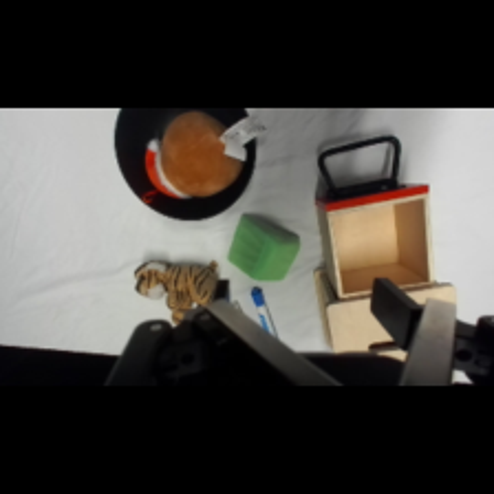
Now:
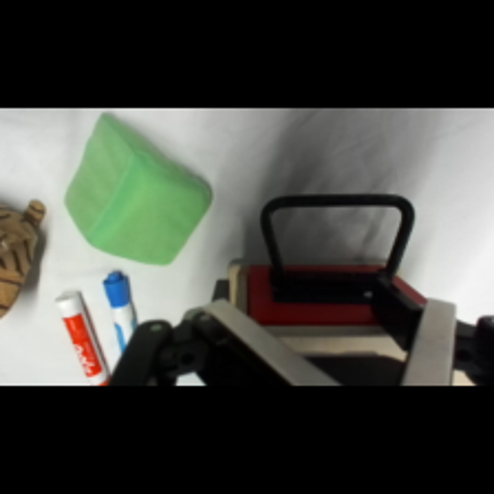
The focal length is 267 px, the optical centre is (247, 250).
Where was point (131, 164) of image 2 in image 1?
[268, 239]
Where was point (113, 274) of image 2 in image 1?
[254, 289]
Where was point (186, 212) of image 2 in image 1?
[291, 253]
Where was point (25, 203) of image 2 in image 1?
[208, 263]
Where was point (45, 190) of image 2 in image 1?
[217, 255]
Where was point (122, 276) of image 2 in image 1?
[259, 290]
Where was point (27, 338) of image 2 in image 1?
hidden
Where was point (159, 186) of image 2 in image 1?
[281, 246]
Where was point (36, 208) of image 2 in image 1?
[213, 264]
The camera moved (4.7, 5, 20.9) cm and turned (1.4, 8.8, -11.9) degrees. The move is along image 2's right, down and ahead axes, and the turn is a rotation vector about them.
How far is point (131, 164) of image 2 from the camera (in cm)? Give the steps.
In image 1: (268, 239)
Lens distortion: small
With the camera's turn undone = (268, 239) rotated by (-1.4, -8.8, 11.9) degrees = (228, 246)
Disparity in x = 228 − 131 = 97 px
Pixels from centre = 228 − 247 = -19 px
Depth = (focal length × move right − pixels from centre × move ahead) / disparity = (267 × 4.7 − (-19) × 20.9) / 97 = (1254.9 − (-397.1)) / 97 = 1652 / 97 = 17.0 cm
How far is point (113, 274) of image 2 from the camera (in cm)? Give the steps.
In image 1: (254, 289)
Lens distortion: small
With the camera's turn undone = (254, 289) rotated by (-1.4, -8.8, 11.9) degrees = (204, 292)
Disparity in x = 204 − 113 = 91 px
Pixels from centre = 204 − 247 = -43 px
Depth = (focal length × move right − pixels from centre × move ahead) / disparity = (267 × 4.7 − (-43) × 20.9) / 91 = (1254.9 − (-898.7)) / 91 = 2153.6 / 91 = 23.7 cm
